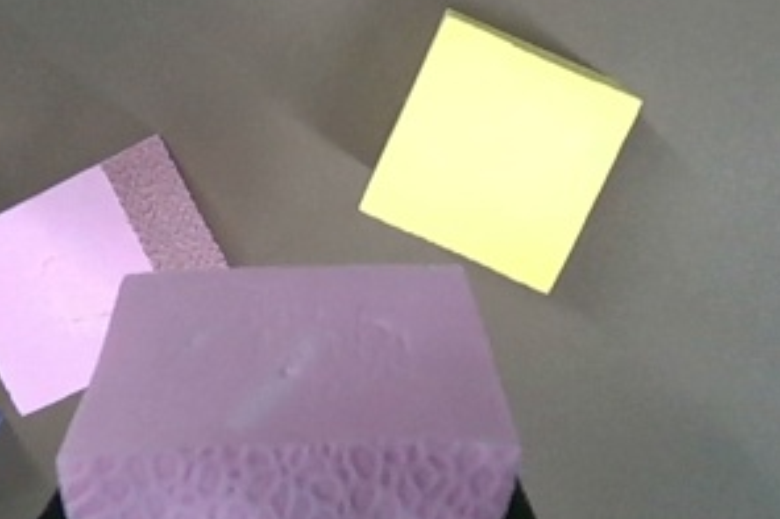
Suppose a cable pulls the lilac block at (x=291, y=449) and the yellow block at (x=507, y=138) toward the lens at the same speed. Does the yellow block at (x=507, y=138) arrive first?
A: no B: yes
A
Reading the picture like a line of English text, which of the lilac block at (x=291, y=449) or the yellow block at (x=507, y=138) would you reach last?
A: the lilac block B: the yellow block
B
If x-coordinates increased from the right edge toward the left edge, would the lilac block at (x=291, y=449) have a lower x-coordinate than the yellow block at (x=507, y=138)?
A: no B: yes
A
